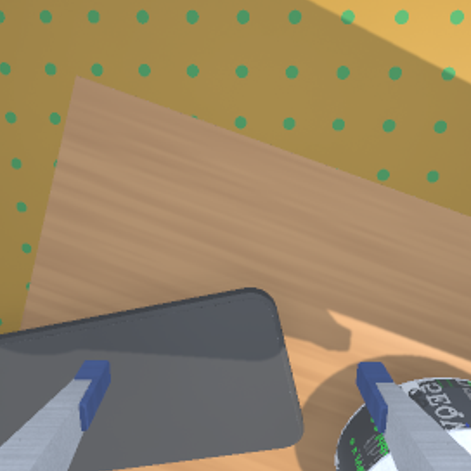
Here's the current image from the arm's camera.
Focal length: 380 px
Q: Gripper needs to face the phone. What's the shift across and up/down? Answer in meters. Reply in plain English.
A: Needs 0.03 meters to the left and 0.02 meters down to point at the phone.
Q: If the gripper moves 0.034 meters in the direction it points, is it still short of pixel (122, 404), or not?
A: Nope.
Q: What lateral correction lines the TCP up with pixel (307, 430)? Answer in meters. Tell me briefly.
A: My estimate is 0.03 meters to the right.
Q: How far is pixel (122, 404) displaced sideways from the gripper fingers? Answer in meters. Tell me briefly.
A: 0.05 meters to the left, more or less.
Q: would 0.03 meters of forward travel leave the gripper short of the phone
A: Nope.
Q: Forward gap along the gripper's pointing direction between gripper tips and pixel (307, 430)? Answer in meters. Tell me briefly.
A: Estimated 0.02 meters.
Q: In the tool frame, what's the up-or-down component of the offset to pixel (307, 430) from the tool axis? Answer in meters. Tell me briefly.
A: Just 0.04 meters down.
